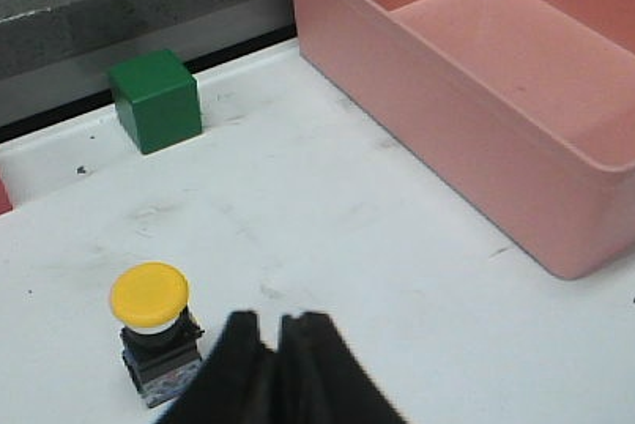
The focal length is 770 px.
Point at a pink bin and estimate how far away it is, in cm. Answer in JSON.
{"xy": [582, 65], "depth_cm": 61.7}
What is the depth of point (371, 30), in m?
0.518
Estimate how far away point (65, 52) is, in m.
0.552
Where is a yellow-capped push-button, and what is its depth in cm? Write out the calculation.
Pixel: (148, 298)
Opposite edges: (111, 295), (188, 295)
Span in the image = 188 - 111 = 77 px
True span ≈ 3.7 cm
Depth = focal length · true span / span in the image = 770 · 3.7 / 77 = 37.0 cm
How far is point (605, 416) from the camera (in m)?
0.401
